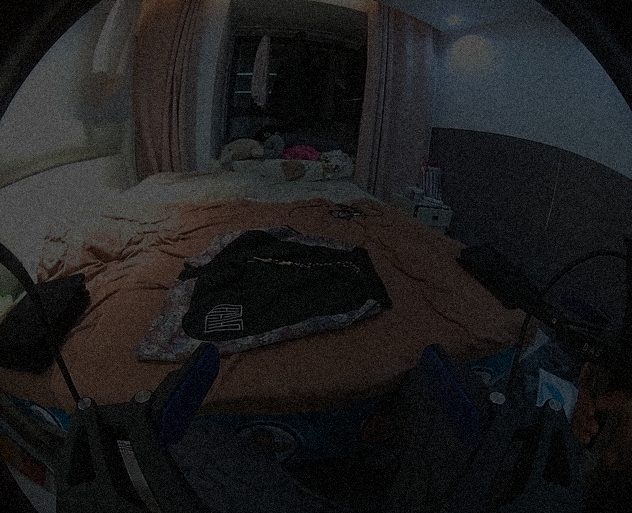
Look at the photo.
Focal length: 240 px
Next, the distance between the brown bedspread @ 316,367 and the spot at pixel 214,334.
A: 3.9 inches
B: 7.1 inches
B
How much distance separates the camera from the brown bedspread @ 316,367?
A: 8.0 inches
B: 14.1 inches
B
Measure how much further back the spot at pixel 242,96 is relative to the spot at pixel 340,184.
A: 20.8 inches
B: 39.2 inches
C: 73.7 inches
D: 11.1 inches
D
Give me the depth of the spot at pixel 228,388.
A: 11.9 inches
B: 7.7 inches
A
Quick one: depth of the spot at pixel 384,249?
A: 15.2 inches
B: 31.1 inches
B
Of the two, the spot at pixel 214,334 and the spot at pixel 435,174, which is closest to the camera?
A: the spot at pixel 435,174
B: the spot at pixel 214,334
B
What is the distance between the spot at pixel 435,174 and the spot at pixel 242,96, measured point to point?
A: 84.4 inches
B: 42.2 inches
A
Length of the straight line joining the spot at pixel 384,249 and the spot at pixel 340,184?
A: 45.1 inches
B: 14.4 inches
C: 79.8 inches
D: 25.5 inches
A
